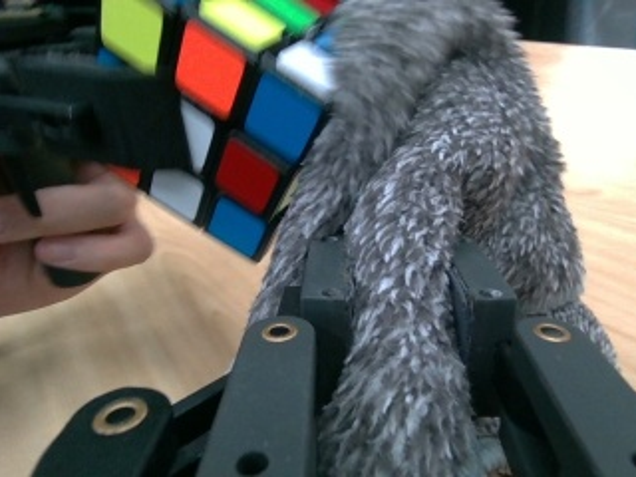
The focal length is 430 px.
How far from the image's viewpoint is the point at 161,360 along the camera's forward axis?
0.25 m

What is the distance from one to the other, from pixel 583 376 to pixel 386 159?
0.06 m

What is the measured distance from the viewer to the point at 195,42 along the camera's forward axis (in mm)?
88

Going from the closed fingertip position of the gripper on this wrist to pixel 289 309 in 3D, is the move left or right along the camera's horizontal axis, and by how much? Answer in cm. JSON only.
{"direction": "left", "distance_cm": 2.4}

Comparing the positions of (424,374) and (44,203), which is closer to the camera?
(424,374)

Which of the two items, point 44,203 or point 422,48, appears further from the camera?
point 44,203

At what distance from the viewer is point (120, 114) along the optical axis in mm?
95

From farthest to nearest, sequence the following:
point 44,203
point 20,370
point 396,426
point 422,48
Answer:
point 20,370
point 44,203
point 422,48
point 396,426

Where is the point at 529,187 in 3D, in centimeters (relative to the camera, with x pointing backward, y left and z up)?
(-10.1, -5.2, 1.2)

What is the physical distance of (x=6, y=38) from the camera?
150mm

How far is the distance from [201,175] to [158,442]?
0.07 meters

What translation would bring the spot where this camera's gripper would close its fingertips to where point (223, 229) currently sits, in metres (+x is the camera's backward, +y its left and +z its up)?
(-0.013, 0.045, 0.009)

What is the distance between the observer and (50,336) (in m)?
0.29

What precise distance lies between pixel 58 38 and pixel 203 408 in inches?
6.15

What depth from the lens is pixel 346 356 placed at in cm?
7.6

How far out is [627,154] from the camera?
0.28m

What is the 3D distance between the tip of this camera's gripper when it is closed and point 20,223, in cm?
14.1

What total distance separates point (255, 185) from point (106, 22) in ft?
0.15

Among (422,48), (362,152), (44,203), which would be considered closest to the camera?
(362,152)

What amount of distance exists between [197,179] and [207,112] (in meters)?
0.02

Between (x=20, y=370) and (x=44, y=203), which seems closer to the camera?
(x=44, y=203)

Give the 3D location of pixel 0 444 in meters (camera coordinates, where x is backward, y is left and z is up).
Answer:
(-0.233, 0.160, -0.105)

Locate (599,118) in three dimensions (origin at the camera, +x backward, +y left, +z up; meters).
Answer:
(-0.325, -0.225, 0.096)

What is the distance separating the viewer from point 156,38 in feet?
0.30

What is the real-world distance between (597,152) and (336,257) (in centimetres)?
29.3

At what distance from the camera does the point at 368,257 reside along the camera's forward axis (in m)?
0.08

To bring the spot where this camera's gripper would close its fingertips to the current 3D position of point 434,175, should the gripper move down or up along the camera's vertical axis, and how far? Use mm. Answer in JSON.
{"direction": "up", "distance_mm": 19}
